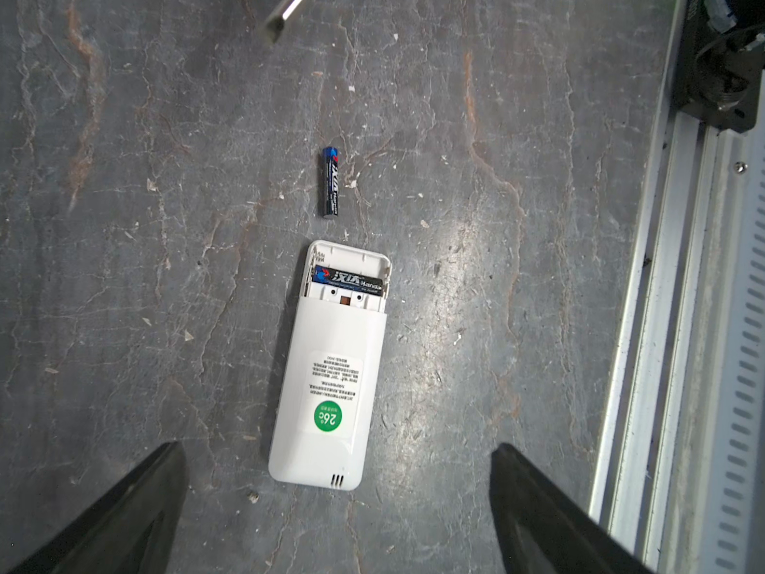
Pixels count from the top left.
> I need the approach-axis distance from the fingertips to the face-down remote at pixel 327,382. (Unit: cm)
7.8 cm
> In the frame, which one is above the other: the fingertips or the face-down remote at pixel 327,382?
The face-down remote at pixel 327,382
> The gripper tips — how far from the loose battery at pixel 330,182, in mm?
154 mm
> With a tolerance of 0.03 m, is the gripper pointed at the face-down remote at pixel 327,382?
No
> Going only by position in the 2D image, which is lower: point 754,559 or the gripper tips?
Point 754,559
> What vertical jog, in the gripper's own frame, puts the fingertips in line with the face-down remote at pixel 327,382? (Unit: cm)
Down 4.2 cm
